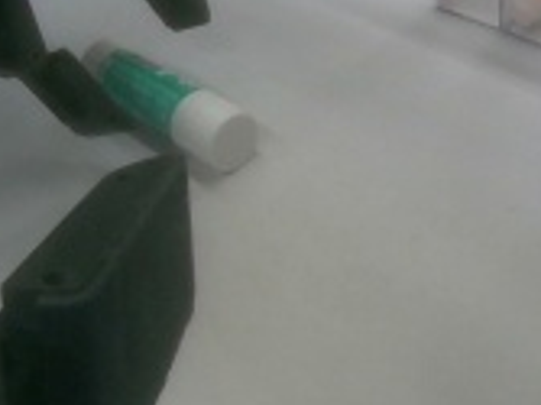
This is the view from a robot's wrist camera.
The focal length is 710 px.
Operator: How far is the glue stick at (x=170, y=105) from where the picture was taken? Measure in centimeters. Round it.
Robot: Approx. 29 centimeters.
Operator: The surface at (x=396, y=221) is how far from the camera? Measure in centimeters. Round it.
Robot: Approx. 25 centimeters.
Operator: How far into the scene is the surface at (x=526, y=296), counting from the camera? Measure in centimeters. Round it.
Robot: Approx. 22 centimeters.
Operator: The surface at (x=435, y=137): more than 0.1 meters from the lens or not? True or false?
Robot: True.
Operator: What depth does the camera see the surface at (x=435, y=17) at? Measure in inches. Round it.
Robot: Approx. 13 inches.
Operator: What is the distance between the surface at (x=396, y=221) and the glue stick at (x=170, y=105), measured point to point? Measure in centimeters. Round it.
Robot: Approx. 10 centimeters.
